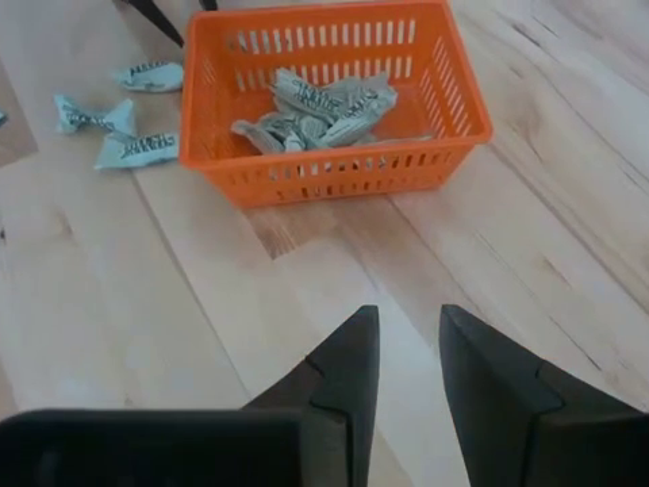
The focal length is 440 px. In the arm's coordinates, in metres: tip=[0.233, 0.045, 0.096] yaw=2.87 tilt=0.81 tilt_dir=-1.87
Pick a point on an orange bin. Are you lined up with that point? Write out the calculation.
Orange bin: pixel (346, 39)
Spot straight below the gripper: (381, 390)
Error right in the picture ≈ -0.022 m
Error up in the picture ≈ 0.207 m
Picture right, in the arm's axes = (cos(yaw), sin(yaw)) = (cos(2.87), sin(2.87)) = (-0.963, 0.268)
Picture up, in the arm's axes = (-sin(yaw), cos(yaw)) = (-0.268, -0.963)
Move = error right · picture right + error up · picture up = -0.022 · (-0.963, 0.268) + 0.207 · (-0.268, -0.963) = (-0.034, -0.205) m
New position = tip + move = (0.233, 0.045) + (-0.034, -0.205) = (0.199, -0.160) m
Length of the move = √((-0.034)² + (-0.205)²) = 0.208 m
Lined up (within 0.02 m)? 0.208 ≥ 0.02, so no
